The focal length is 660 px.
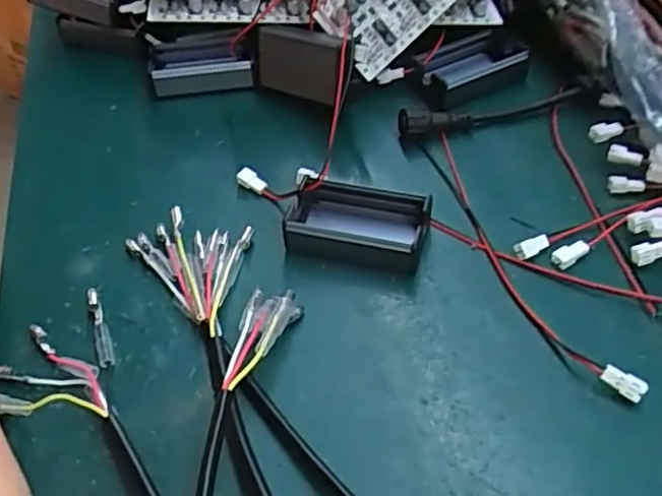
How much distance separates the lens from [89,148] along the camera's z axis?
1.009 ft

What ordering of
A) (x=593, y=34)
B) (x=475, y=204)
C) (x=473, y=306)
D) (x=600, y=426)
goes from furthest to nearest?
(x=593, y=34) → (x=475, y=204) → (x=473, y=306) → (x=600, y=426)

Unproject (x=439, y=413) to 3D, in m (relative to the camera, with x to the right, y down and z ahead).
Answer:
(0.035, 0.053, 0.211)

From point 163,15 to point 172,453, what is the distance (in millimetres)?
214

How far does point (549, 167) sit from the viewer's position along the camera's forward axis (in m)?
0.288

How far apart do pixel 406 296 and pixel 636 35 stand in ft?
0.470

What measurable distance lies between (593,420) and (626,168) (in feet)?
0.389

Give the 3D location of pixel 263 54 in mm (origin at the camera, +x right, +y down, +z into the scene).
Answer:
(-33, -94, 320)

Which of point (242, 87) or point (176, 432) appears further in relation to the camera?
point (242, 87)

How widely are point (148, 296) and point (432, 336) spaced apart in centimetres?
10.6

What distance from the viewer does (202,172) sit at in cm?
29.6

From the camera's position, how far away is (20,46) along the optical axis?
55.81 inches

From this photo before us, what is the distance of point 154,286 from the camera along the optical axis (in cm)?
25.2

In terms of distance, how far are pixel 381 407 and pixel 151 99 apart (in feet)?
0.680

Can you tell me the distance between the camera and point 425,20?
0.326m

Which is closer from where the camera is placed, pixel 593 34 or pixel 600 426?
pixel 600 426

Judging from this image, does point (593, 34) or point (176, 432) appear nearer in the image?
point (176, 432)

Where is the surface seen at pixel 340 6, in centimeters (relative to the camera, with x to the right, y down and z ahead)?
(0.4, -11.4, 31.3)

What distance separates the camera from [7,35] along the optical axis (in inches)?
55.18

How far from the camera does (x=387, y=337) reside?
0.231m

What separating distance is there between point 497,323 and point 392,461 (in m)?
0.064

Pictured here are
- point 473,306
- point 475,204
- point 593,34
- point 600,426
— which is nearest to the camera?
point 600,426

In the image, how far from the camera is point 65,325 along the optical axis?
9.42 inches
